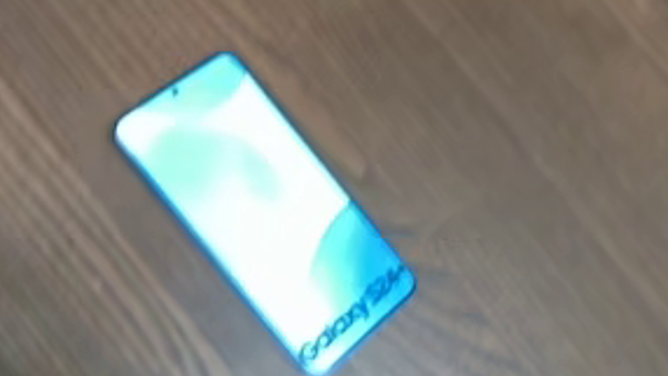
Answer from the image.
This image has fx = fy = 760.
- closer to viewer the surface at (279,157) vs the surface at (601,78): the surface at (279,157)
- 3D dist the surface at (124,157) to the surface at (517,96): 22.6 cm
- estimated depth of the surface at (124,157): 37.2 cm
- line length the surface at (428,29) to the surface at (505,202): 11.0 cm
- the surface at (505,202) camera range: 42.7 cm
